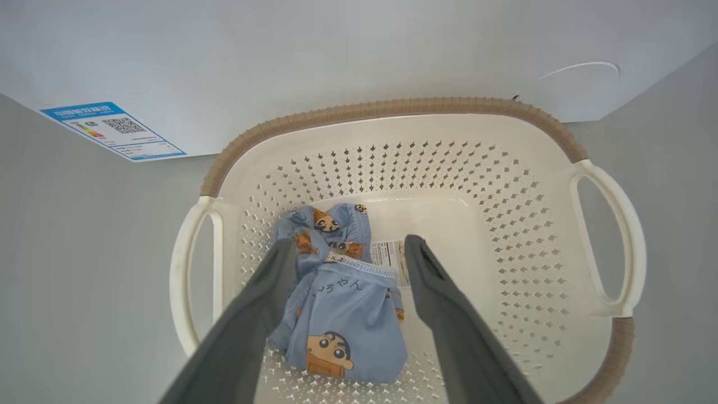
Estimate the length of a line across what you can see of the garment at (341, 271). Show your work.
Real span ~ 16.3 cm
Endpoints: (335, 376), (345, 203)
Span in pixels = sqrt((345 - 335)**2 + (376 - 203)**2) = 173 px
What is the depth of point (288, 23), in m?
0.161
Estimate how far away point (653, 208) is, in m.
0.330
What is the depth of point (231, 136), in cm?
27.8
